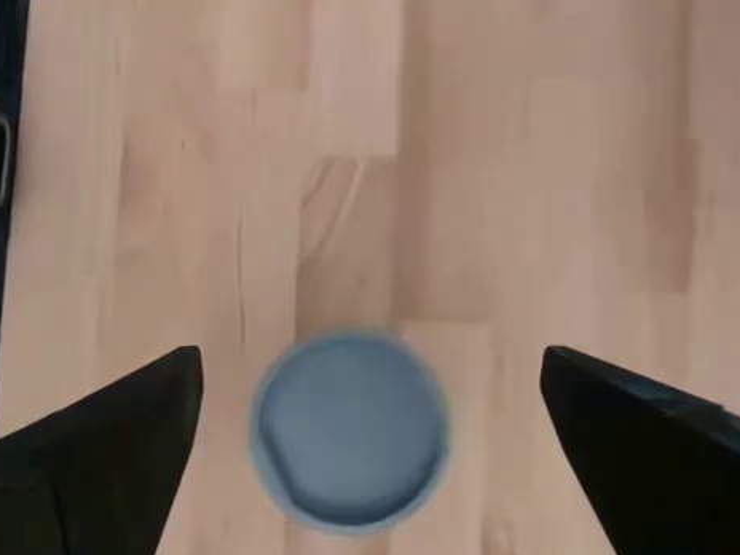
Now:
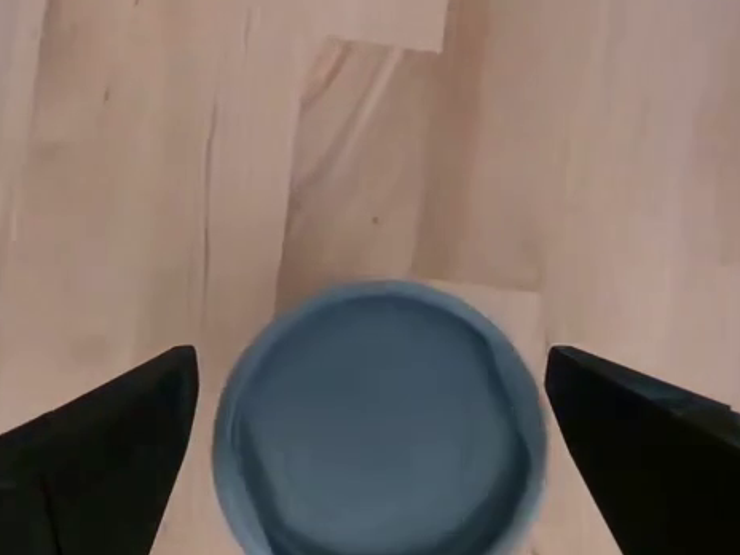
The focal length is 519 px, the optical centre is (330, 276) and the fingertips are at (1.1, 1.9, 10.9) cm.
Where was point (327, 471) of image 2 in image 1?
[320, 450]
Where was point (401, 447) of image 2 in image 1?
[364, 432]
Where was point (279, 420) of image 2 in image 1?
[287, 417]
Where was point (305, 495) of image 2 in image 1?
[309, 466]
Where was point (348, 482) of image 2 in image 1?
[333, 456]
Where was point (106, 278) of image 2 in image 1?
[172, 338]
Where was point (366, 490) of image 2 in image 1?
[345, 461]
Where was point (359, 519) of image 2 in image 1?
[342, 480]
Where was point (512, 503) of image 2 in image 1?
[431, 465]
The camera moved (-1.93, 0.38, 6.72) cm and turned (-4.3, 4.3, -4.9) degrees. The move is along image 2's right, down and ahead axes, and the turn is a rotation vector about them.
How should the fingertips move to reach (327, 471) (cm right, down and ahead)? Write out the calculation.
Same point in image 1: (320, 450)
Lens distortion: small
With the camera's turn undone = (320, 450) rotated by (4.3, -4.3, 4.9) degrees = (269, 405)
Parallax in y = 405 - 471 = -66 px
Pixels from centre = 405 - 276 = 129 px
Depth = (focal length * move down - pixels from centre * move ahead) / parallax = (519 * 0.38 - 129 * 6.72) / (-66) = (197.22 - 866.88) / (-66) = -669.66 / (-66) = 10.1 cm
Right of the camera = (x - centre x) * depth / focal length = (327 - 330) * 10.1 / 519 = -0.1 cm
Down from the camera = (y - centre y) * depth / focal length = (471 - 276) * 10.1 / 519 = 3.8 cm
From the fingertips = (right, down, depth) - fingertips = (-0.1, 3.8, 10.1) - (1.1, 1.9, 10.9) = (-1.2, 1.9, -0.8) cm
Is that point where the fingertips would close? maybe
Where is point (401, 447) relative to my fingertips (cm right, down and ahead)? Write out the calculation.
Same point in image 1: (364, 432)
Lens distortion: small
With the camera's turn undone = (364, 432) rotated by (4.3, -4.3, 4.9) degrees = (313, 391)
Parallax in x = 313 - 401 = -88 px
Pixels from centre = 313 - 330 = -17 px
Depth = (focal length * move right - pixels from centre * move ahead) / parallax = (519 * (-1.93) - (-17) * 6.72) / (-88) = (-1001.67 - (-114.24)) / (-88) = -887.43 / (-88) = 10.1 cm
Right of the camera = (x - centre x) * depth / focal length = (401 - 330) * 10.1 / 519 = 1.4 cm
Down from the camera = (y - centre y) * depth / focal length = (447 - 276) * 10.1 / 519 = 3.3 cm
From the fingertips = (right, down, depth) - fingertips = (1.4, 3.3, 10.1) - (1.1, 1.9, 10.9) = (0.3, 1.4, -0.8) cm
Is that point where the fingertips would close? maybe
